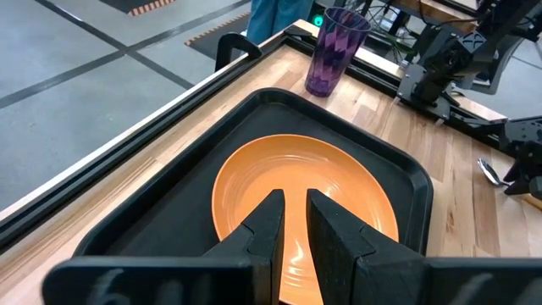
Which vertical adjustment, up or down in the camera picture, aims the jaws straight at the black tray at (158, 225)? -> down
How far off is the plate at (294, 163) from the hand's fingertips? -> ~0.321 metres
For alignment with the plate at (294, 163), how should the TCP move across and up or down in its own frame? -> 0.022 metres to the right, 0.104 metres down
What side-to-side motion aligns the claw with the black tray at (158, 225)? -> 0.147 metres to the left
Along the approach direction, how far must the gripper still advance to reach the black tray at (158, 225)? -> ~0.182 metres
